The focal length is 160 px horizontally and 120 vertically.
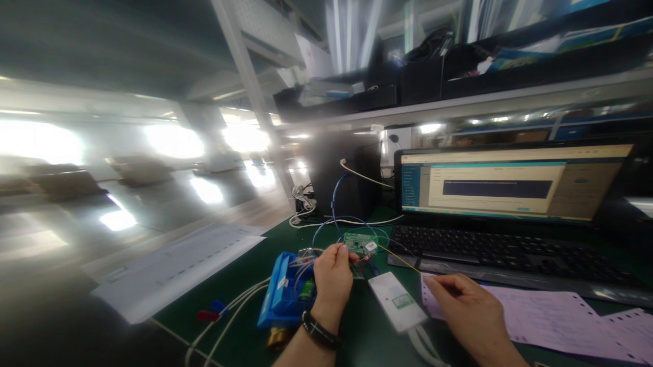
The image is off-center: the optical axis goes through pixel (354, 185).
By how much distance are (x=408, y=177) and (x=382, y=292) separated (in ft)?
1.186

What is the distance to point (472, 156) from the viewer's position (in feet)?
1.297

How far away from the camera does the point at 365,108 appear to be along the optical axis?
1.305 feet

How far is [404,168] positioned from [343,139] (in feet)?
0.687

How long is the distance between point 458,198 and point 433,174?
11.1 centimetres

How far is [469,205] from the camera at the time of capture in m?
0.446

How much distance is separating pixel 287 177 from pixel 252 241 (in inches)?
12.48

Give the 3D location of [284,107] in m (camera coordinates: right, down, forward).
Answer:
(-0.195, -0.289, 0.453)

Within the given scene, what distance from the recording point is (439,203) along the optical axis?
1.548 ft

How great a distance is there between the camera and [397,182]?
496 mm

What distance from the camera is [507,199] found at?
0.409 m

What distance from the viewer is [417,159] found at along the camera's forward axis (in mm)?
443

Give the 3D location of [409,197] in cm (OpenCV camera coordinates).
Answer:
(17.2, 5.4, 50.1)

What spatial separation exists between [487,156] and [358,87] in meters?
0.370

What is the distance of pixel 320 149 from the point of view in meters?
0.504

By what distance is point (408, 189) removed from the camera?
19.32 inches

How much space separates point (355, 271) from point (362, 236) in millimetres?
91

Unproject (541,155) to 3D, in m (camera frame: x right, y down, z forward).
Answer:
(0.402, -0.083, 0.345)
